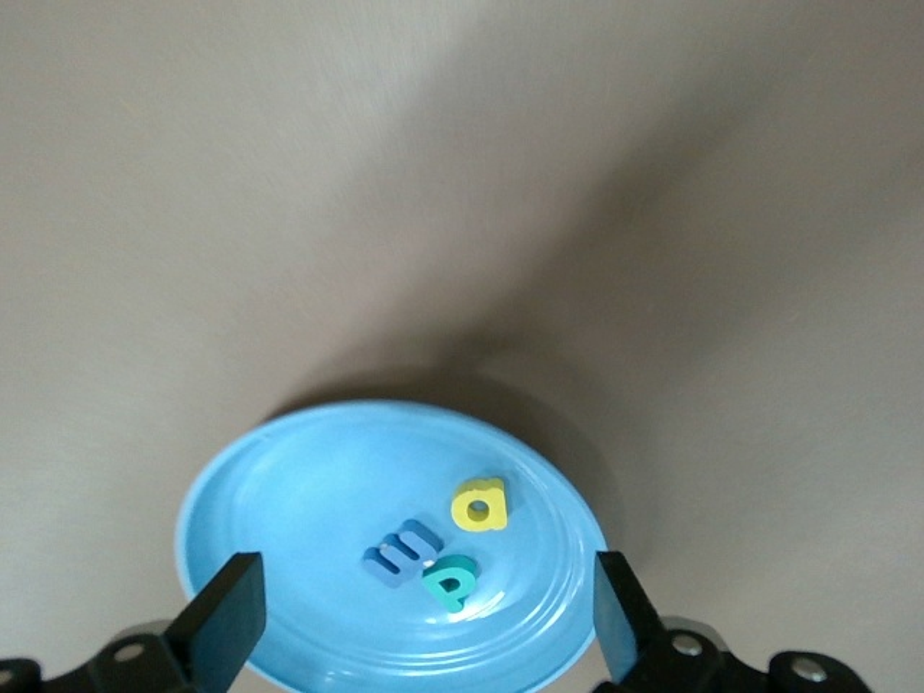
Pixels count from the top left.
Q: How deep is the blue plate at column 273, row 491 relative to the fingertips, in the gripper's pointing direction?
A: About 9.3 cm
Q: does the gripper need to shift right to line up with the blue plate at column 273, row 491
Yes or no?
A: No
